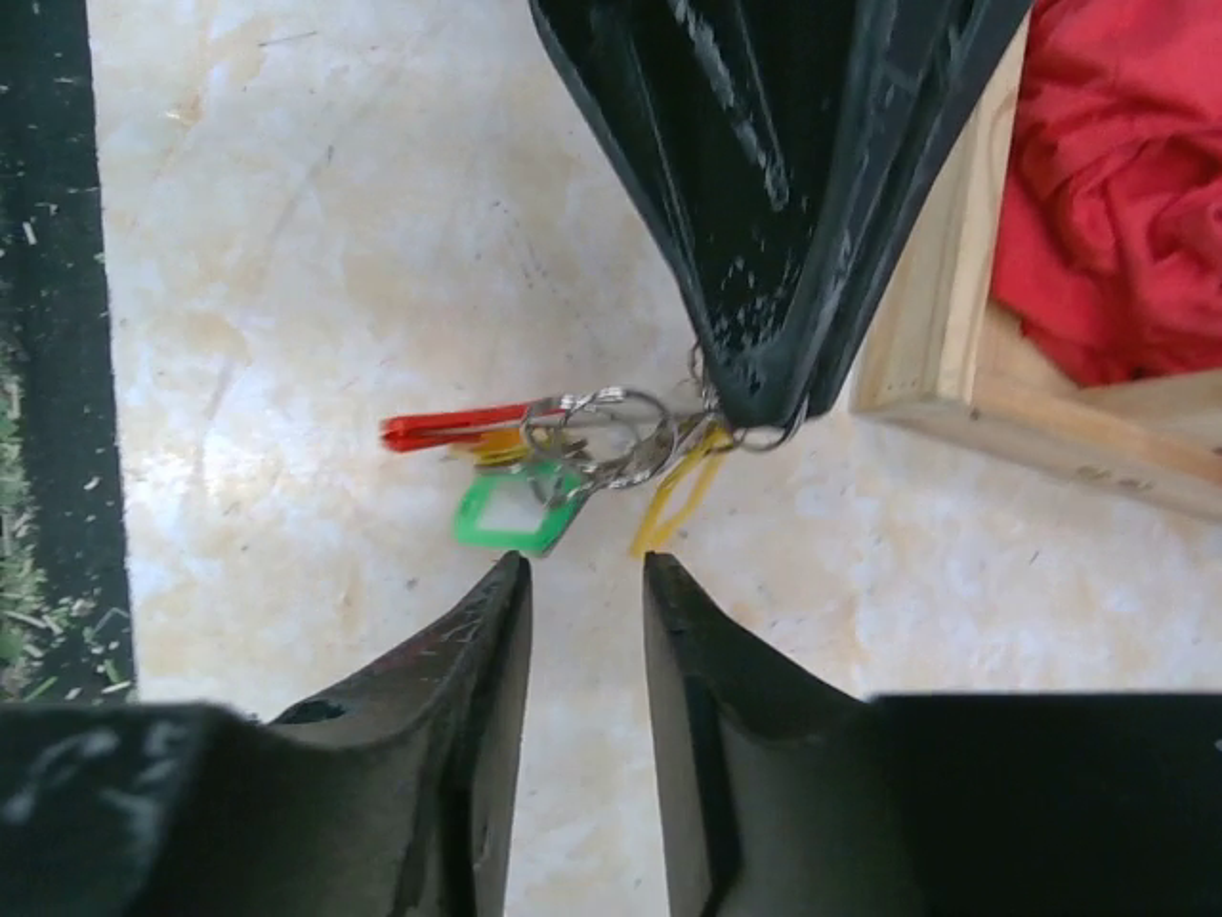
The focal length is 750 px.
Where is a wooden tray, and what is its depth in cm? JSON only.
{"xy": [948, 371], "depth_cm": 26.6}
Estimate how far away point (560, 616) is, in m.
0.272
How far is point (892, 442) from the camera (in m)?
0.319
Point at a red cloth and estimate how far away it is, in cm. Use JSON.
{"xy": [1110, 239], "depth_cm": 29.5}
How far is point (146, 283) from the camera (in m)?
0.237
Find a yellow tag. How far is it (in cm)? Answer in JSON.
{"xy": [655, 530], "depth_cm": 28.4}
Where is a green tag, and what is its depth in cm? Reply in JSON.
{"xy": [503, 514], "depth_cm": 26.4}
